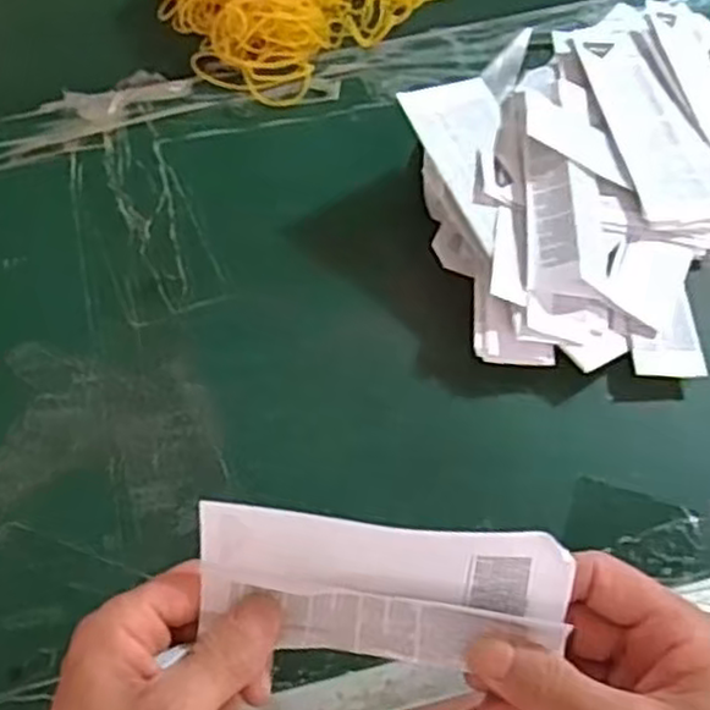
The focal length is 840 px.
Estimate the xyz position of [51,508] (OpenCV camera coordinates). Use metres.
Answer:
(-0.154, 0.078, 0.415)

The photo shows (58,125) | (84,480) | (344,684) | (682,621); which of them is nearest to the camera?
(682,621)

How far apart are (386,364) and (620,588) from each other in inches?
6.93

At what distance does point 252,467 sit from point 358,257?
0.469ft

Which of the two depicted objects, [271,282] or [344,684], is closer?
[344,684]

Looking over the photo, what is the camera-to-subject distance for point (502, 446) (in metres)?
0.445

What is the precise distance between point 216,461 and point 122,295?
12.2 centimetres

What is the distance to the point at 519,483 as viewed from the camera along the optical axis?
1.432ft

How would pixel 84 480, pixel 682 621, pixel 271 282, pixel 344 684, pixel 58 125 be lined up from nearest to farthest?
pixel 682 621
pixel 344 684
pixel 84 480
pixel 271 282
pixel 58 125

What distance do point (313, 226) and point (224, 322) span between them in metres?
0.084

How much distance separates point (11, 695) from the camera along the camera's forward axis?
0.370 metres

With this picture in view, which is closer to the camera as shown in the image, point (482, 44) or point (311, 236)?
point (311, 236)

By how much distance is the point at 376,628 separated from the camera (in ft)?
1.096

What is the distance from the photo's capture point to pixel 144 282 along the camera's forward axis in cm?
48.7

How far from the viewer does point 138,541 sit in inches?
16.15

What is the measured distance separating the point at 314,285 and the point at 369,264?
0.115ft

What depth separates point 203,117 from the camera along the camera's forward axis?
553 mm

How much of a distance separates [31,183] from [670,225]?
1.278 feet

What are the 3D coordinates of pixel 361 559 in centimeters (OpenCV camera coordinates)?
(0.2, 8.0, 33.0)

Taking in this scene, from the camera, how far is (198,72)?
56.7 cm

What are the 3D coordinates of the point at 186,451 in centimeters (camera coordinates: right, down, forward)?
(-8.9, 5.1, 43.5)

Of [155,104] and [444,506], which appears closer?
[444,506]

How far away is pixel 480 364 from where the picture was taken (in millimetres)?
461
